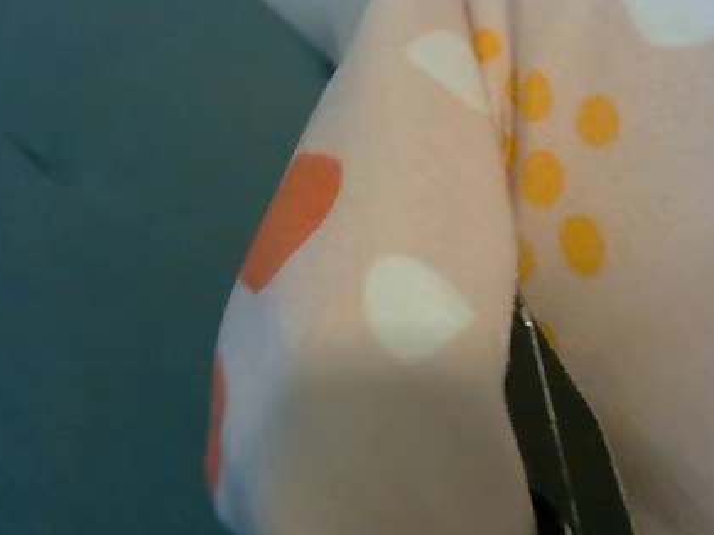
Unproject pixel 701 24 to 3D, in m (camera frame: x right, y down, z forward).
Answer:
(0.048, -0.033, 0.090)

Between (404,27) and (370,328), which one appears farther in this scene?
(404,27)

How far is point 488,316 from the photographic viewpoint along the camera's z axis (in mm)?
72

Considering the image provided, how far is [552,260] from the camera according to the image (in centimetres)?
9.1

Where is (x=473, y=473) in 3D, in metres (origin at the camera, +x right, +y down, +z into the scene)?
(0.011, 0.020, 0.068)

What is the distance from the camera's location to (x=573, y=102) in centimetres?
9.3

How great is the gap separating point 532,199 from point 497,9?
0.029 meters

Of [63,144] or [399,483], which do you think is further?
[63,144]

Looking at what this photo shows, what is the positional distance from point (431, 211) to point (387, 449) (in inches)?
1.02

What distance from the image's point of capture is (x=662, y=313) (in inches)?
3.30

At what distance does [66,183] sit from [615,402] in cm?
35.9

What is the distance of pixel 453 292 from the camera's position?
0.072m

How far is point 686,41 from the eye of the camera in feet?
0.300

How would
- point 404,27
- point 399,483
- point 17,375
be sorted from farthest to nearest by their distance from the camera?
point 17,375
point 404,27
point 399,483

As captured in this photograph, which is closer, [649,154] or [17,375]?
[649,154]

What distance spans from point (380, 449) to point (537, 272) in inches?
1.42

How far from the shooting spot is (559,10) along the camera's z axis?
0.318 ft

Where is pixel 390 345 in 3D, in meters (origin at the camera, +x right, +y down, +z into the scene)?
(0.003, 0.008, 0.069)

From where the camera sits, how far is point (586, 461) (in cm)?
6.9

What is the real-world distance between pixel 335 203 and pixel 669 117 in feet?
0.158

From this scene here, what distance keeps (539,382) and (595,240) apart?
2.7 centimetres

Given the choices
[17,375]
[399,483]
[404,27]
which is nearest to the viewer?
[399,483]

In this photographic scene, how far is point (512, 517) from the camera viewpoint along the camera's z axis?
6.8cm
